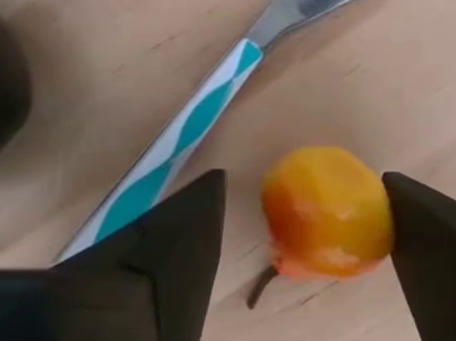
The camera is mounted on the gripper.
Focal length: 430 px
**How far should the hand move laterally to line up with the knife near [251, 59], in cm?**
left: 1.6 cm

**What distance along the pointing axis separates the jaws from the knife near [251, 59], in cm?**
0.6 cm

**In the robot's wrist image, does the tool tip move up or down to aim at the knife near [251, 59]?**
up

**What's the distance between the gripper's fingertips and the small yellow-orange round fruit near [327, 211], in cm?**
2.0 cm

